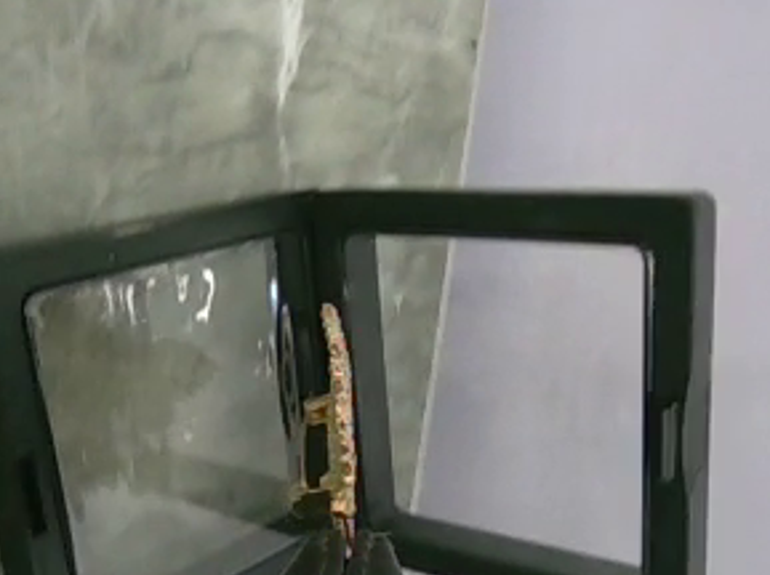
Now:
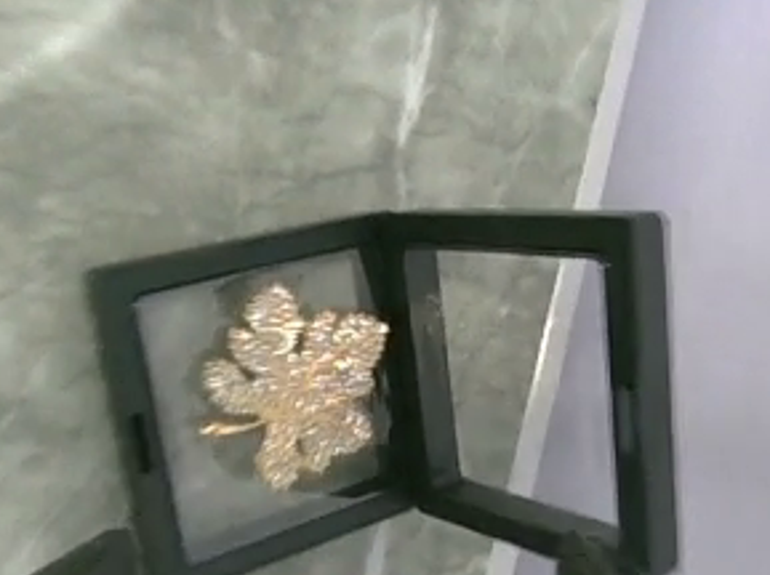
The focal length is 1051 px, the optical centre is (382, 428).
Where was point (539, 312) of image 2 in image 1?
[433, 297]
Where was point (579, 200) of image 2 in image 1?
[462, 166]
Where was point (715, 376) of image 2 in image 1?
[612, 350]
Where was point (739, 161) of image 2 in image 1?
[617, 108]
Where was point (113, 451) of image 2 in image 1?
out of view
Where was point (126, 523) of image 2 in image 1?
out of view
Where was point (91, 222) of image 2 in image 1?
out of view
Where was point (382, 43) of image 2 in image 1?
out of view
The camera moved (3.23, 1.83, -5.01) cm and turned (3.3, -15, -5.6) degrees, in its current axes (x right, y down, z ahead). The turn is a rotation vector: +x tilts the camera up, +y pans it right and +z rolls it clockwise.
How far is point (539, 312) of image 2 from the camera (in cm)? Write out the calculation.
Match in image 1: (433, 297)
Lens distortion: small
With the camera's turn undone = (433, 297) rotated by (-3.3, 15, 5.6) degrees = (728, 373)
Disparity in x = 728 - 539 = 189 px
Pixels from centre = 728 - 382 = 346 px
Depth = (focal length * move right - pixels from centre * move ahead) / disparity = (1051 * 3.23 - 346 * (-5.01)) / 189 = (3394.73 - (-1733.46)) / 189 = 5128.19 / 189 = 27.1 cm
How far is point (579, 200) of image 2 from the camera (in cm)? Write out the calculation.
Match in image 1: (462, 166)
Lens distortion: small
With the camera's turn undone = (462, 166) rotated by (-3.3, 15, 5.6) degrees = (772, 239)
Disparity in x = 772 - 579 = 193 px
Pixels from centre = 772 - 382 = 390 px
Depth = (focal length * move right - pixels from centre * move ahead) / disparity = (1051 * 3.23 - 390 * (-5.01)) / 193 = (3394.73 - (-1953.9)) / 193 = 5348.63 / 193 = 27.7 cm
